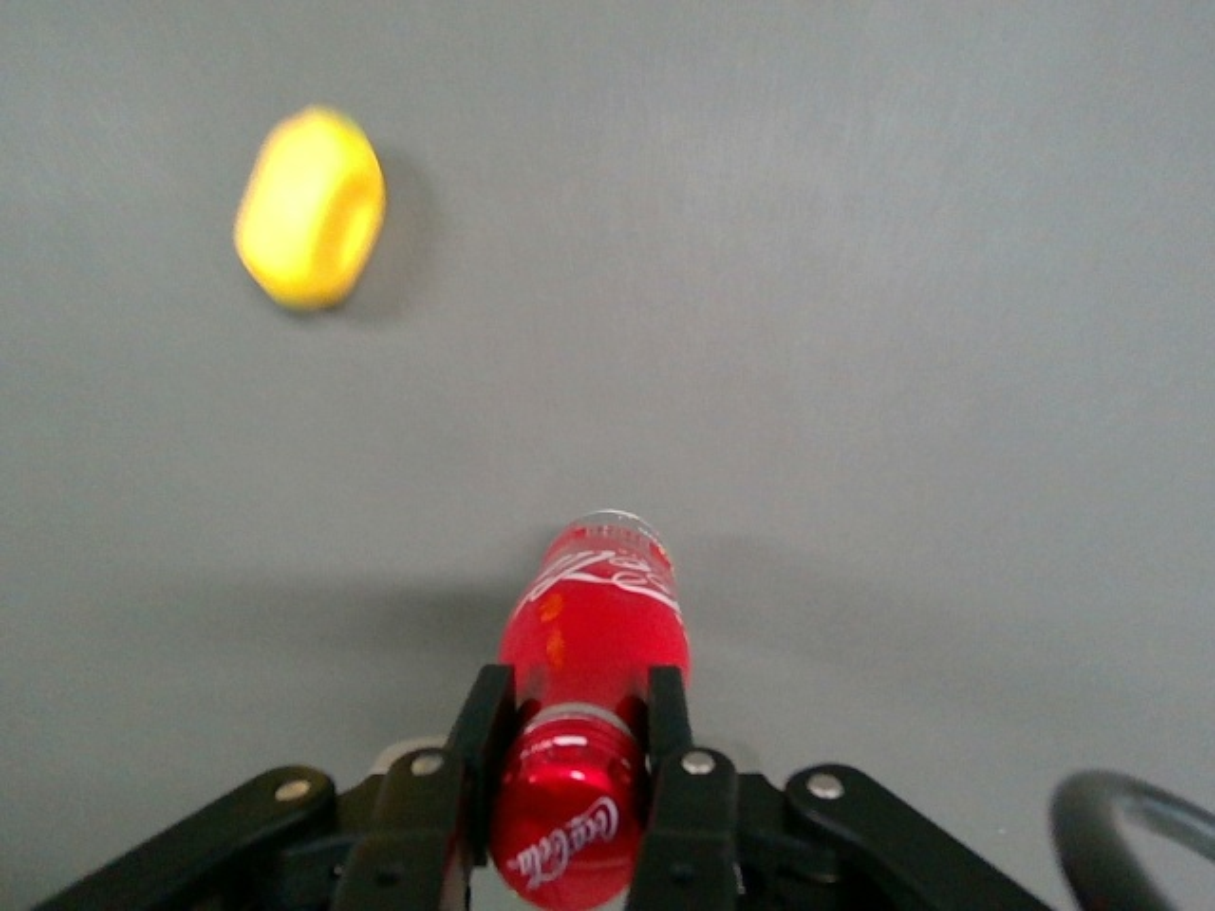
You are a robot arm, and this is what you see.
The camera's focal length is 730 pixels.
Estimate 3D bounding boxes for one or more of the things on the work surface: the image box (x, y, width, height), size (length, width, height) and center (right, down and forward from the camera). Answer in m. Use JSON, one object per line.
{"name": "yellow object", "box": [234, 106, 151, 203], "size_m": [0.082, 0.048, 0.045], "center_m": [-0.127, -0.106, 0.321]}

